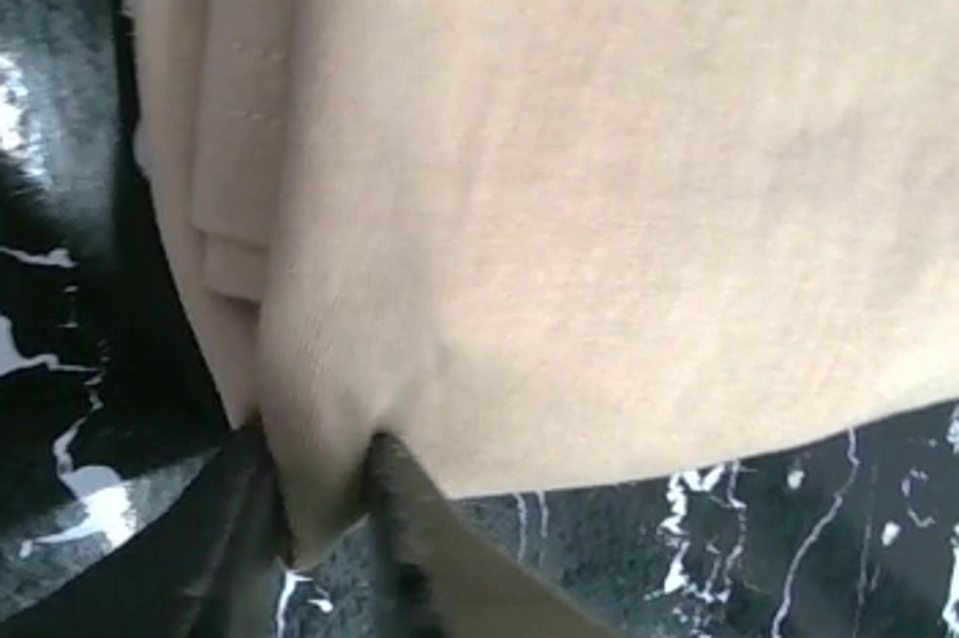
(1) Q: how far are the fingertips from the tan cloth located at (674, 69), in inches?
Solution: 2.9
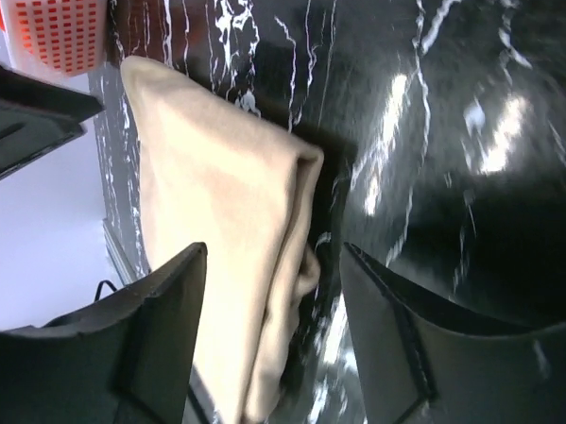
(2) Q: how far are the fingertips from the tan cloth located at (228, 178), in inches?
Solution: 2.6
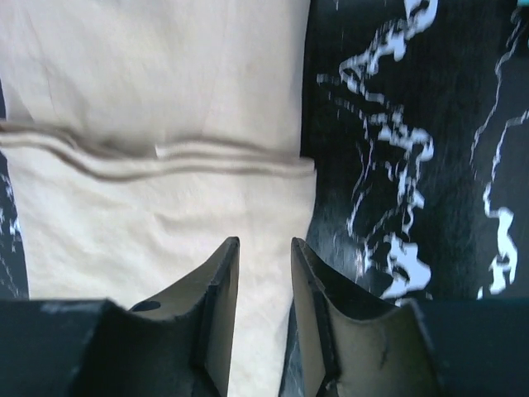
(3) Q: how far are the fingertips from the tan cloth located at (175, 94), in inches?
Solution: 4.5
